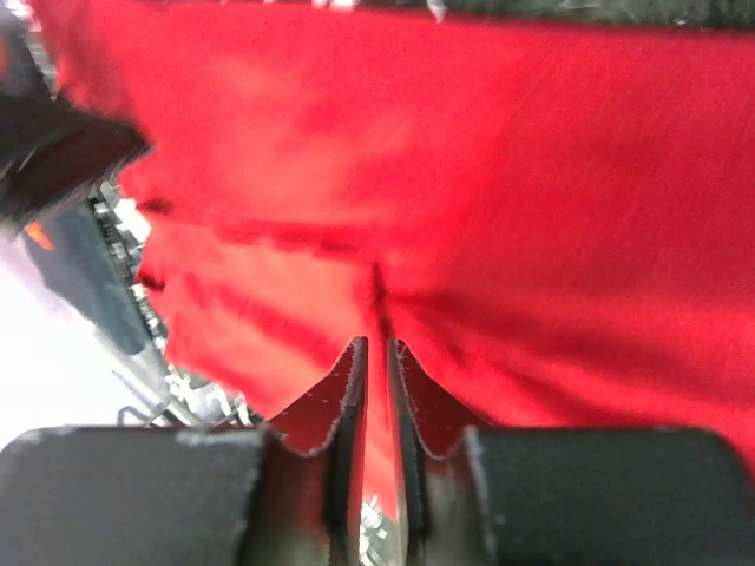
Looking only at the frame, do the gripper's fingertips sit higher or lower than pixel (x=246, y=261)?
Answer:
lower
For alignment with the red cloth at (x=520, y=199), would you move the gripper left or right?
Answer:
right
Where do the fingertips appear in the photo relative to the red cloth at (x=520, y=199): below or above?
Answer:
below
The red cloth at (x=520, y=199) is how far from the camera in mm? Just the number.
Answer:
126
